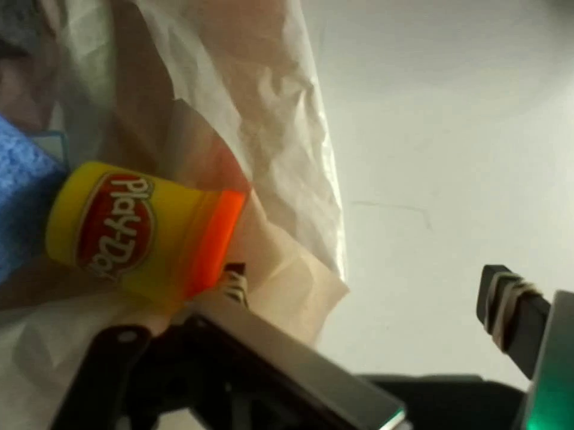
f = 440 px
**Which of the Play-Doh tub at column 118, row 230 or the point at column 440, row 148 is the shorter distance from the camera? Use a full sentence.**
Of the Play-Doh tub at column 118, row 230 and the point at column 440, row 148, the shallower in depth is the Play-Doh tub at column 118, row 230.

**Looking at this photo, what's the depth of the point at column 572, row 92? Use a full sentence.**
The point at column 572, row 92 sits 21.0 centimeters from the camera.

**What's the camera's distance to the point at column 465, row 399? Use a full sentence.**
The estimated depth of the point at column 465, row 399 from the camera is 8.3 centimeters.

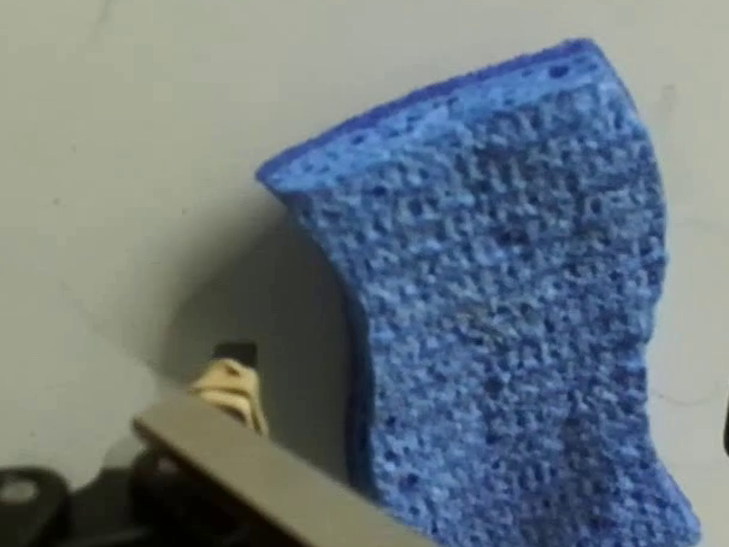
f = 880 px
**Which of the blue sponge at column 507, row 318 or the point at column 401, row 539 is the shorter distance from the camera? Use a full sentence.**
Of the blue sponge at column 507, row 318 and the point at column 401, row 539, the shallower in depth is the point at column 401, row 539.

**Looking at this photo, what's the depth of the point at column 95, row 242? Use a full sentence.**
The point at column 95, row 242 sits 17.5 centimeters from the camera.

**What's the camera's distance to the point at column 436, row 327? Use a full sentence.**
The estimated depth of the point at column 436, row 327 from the camera is 15.6 centimeters.

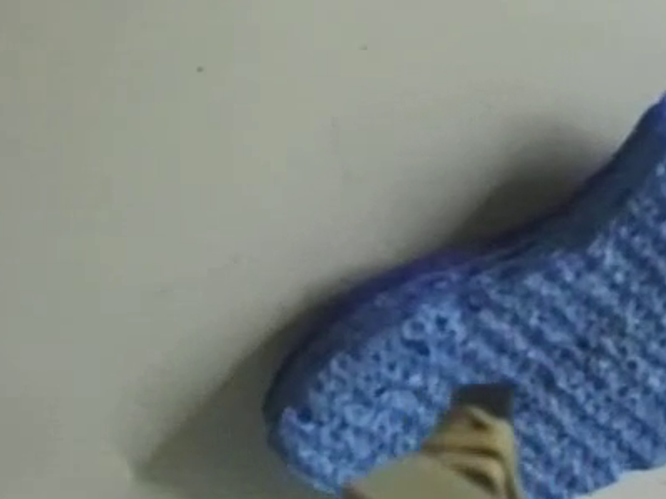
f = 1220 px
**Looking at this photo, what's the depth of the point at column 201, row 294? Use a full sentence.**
The point at column 201, row 294 sits 26.2 centimeters from the camera.

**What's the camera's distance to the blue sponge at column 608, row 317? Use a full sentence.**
The estimated depth of the blue sponge at column 608, row 317 from the camera is 22.9 centimeters.

